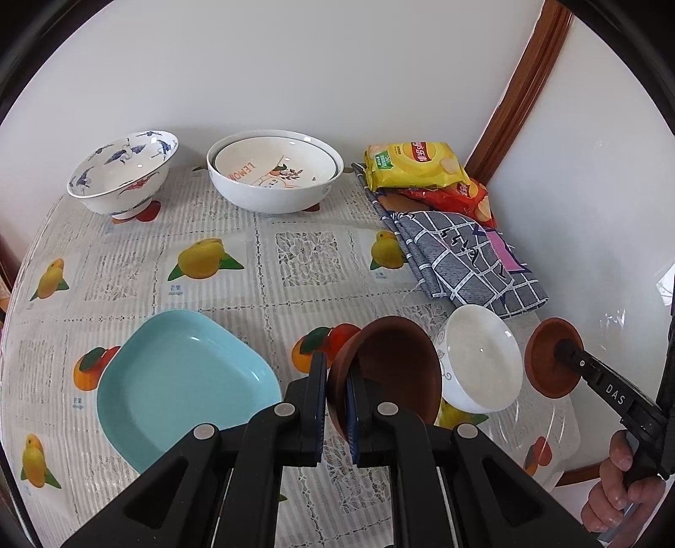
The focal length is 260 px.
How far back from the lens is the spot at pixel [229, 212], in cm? 32.8 centimeters.
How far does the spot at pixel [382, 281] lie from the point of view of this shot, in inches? 12.8 inches.
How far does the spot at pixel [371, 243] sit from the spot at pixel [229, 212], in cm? 20.2 centimeters.
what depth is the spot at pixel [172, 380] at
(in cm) 18.5 centimeters.
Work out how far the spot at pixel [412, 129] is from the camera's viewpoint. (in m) 0.461 meters.
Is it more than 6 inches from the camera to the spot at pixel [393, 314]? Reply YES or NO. YES.
